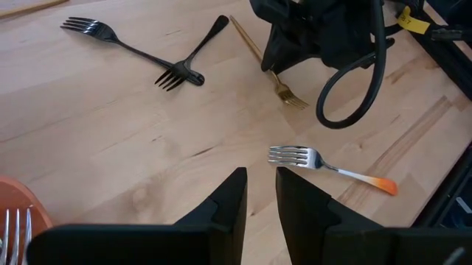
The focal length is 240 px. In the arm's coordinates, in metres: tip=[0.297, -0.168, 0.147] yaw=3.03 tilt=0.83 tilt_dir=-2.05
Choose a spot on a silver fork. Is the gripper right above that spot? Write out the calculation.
Silver fork: at (300, 157)
Spot straight below the gripper: (192, 211)
Error right in the image ~ 0.119 m
Error up in the image ~ 0.063 m
Image right, in the arm's axes = (cos(yaw), sin(yaw)) = (cos(3.03), sin(3.03)) = (-0.994, 0.111)
Image up, in the arm's axes = (-sin(yaw), cos(yaw)) = (-0.111, -0.994)
Move = error right * image right + error up * image up = 0.119 * (-0.994, 0.111) + 0.063 * (-0.111, -0.994) = (-0.125, -0.049) m
New position = tip + move = (0.297, -0.168) + (-0.125, -0.049) = (0.172, -0.217) m
Length of the move = sqrt((-0.125)**2 + (-0.049)**2) = 0.134 m
Lined up (within 0.02 m)? 0.134 >= 0.02, so no
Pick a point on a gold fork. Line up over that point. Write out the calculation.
Gold fork: at (284, 92)
Spot straight below the gripper: (192, 211)
Error right in the image ~ 0.117 m
Error up in the image ~ 0.166 m
Image right, in the arm's axes = (cos(yaw), sin(yaw)) = (cos(3.03), sin(3.03)) = (-0.994, 0.111)
Image up, in the arm's axes = (-sin(yaw), cos(yaw)) = (-0.111, -0.994)
Move = error right * image right + error up * image up = 0.117 * (-0.994, 0.111) + 0.166 * (-0.111, -0.994) = (-0.135, -0.152) m
New position = tip + move = (0.297, -0.168) + (-0.135, -0.152) = (0.162, -0.320) m
Length of the move = sqrt((-0.135)**2 + (-0.152)**2) = 0.203 m
Lined up to begin with (within 0.02 m)? 0.203 >= 0.02, so no
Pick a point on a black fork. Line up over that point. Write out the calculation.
Black fork: at (175, 74)
Spot straight below the gripper: (192, 211)
Error right in the image ~ -0.033 m
Error up in the image ~ 0.160 m
Image right, in the arm's axes = (cos(yaw), sin(yaw)) = (cos(3.03), sin(3.03)) = (-0.994, 0.111)
Image up, in the arm's axes = (-sin(yaw), cos(yaw)) = (-0.111, -0.994)
Move = error right * image right + error up * image up = -0.033 * (-0.994, 0.111) + 0.160 * (-0.111, -0.994) = (0.015, -0.163) m
New position = tip + move = (0.297, -0.168) + (0.015, -0.163) = (0.312, -0.331) m
Length of the move = sqrt(0.015**2 + (-0.163)**2) = 0.164 m
Lined up to begin with (within 0.02 m)? 0.164 >= 0.02, so no
